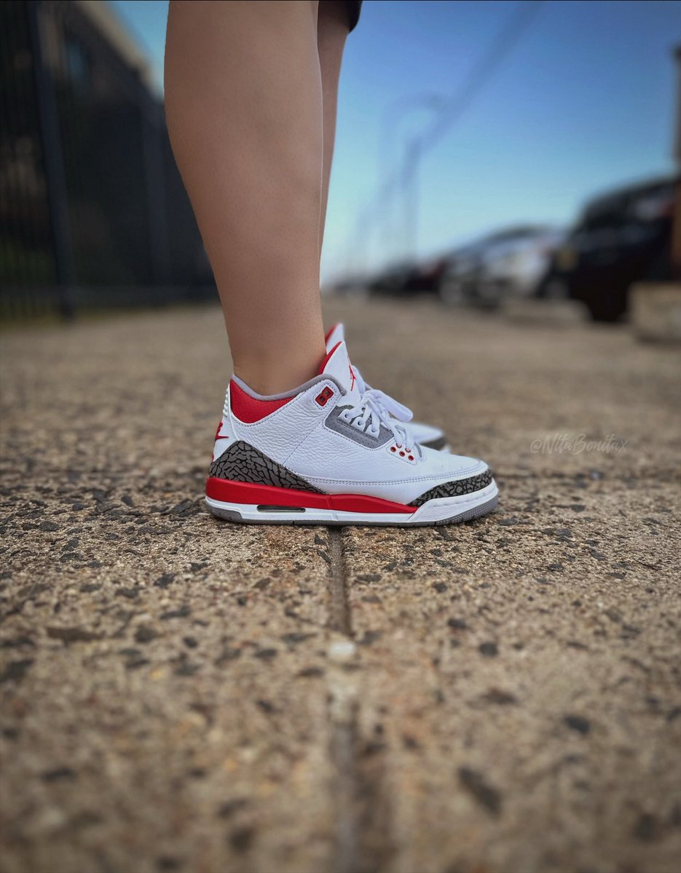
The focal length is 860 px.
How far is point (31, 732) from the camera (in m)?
0.572
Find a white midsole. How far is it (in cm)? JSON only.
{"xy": [336, 516], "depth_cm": 85.5}
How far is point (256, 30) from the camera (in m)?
0.728
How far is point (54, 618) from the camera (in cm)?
67.5
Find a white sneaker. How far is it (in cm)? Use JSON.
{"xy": [334, 459], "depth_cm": 84.7}
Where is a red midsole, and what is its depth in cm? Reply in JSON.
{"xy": [298, 497], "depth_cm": 85.1}
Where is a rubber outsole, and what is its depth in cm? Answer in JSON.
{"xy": [360, 522], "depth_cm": 85.5}
